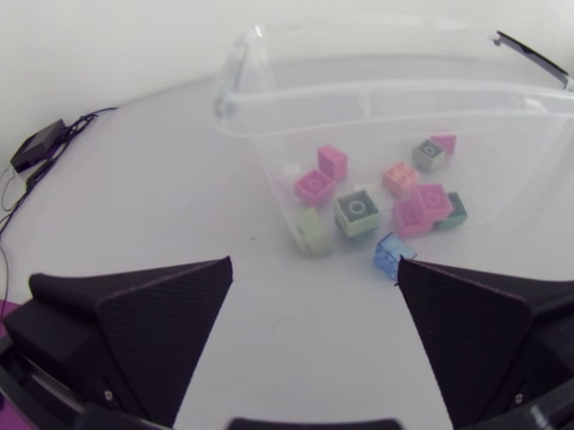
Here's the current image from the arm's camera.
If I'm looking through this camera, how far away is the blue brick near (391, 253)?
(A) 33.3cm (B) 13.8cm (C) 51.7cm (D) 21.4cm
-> D
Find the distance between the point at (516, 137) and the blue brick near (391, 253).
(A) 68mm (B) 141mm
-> B
